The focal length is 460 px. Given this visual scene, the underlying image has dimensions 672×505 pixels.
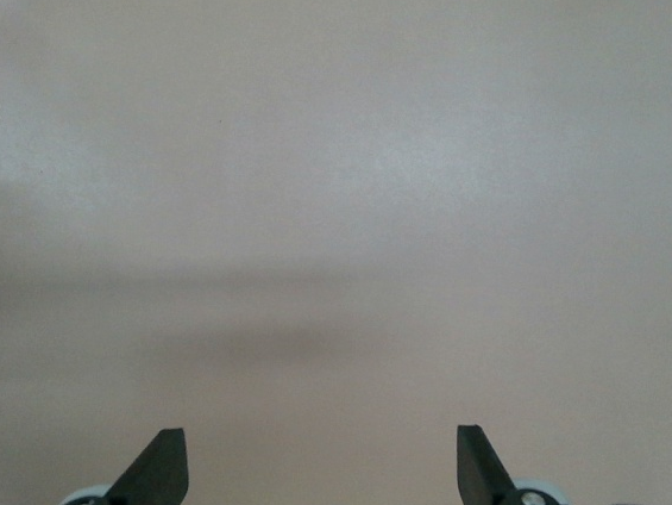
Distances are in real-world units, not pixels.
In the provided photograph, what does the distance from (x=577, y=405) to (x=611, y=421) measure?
0.056 meters

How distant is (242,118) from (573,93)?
0.429 meters

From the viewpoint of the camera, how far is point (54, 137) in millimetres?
619

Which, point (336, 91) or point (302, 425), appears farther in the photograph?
point (302, 425)

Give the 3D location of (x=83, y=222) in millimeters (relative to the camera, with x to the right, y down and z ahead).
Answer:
(-339, -41, 631)

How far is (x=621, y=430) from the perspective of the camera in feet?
2.073

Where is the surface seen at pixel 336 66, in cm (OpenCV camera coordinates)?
(0.1, -23.8, 59.3)

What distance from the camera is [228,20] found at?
59.2cm

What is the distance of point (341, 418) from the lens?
64.8 centimetres

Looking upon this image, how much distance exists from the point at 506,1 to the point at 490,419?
0.556m

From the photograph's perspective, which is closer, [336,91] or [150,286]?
[336,91]

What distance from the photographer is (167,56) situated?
600 millimetres

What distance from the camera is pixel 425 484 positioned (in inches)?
25.73

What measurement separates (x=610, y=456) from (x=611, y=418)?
0.192ft

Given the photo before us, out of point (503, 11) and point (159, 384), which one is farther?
point (159, 384)

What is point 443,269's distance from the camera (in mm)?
617

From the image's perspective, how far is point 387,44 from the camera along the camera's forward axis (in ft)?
1.925

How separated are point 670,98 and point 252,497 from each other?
2.592 ft

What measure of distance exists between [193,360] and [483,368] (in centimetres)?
40.6

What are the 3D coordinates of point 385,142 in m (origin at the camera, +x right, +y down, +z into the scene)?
(0.066, -0.143, 0.602)

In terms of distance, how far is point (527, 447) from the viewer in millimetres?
641
